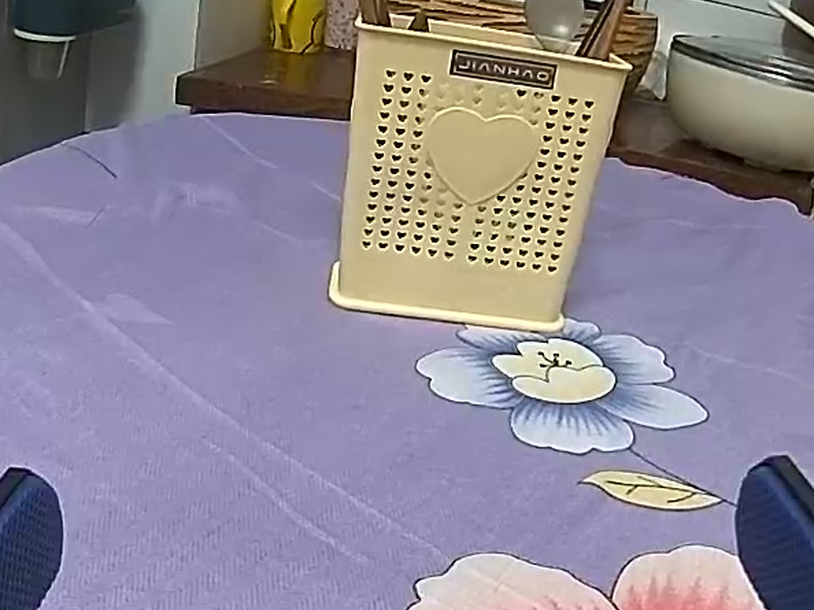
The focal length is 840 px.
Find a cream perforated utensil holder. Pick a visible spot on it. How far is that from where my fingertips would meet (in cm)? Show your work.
Where the fingertips would meet: at (399, 446), depth ≈ 13.1 cm
Cream perforated utensil holder: at (476, 136), depth ≈ 42.4 cm
Forward = object depth − fingertip depth = 42.4 − 13.1 = 29.3 cm
Right of the fingertips ≈ 3.8 cm
Down from the fingertips ≈ -8.1 cm
Total distance = √(forward² + right² + down²) = √(29.3² + 3.8² + (-8.1)²) = 30.6 cm
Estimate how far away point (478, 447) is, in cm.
35.2
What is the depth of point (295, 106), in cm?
100.0
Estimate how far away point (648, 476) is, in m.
0.342
